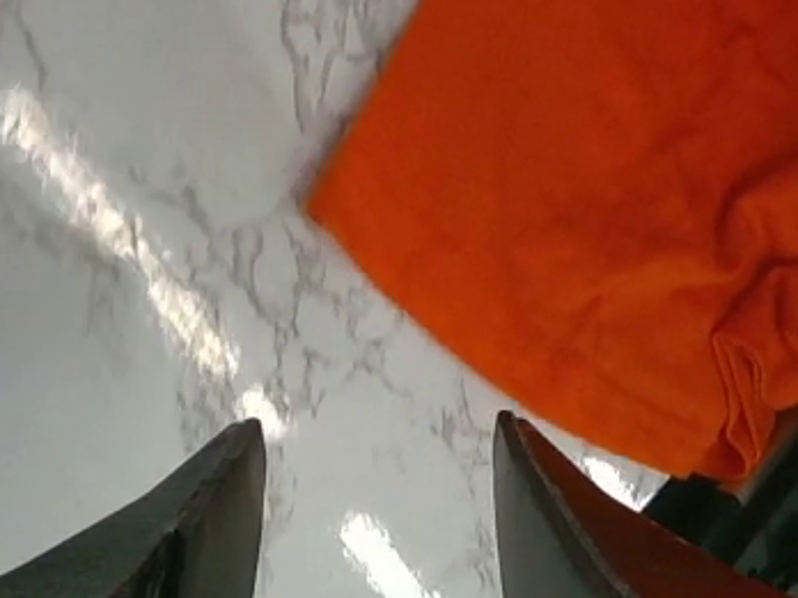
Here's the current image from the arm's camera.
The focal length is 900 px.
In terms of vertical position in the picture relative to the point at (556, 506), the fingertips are further up.
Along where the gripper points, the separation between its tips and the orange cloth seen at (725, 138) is 0.161 m.
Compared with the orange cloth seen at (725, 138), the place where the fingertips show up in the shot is lower.
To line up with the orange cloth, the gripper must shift right.
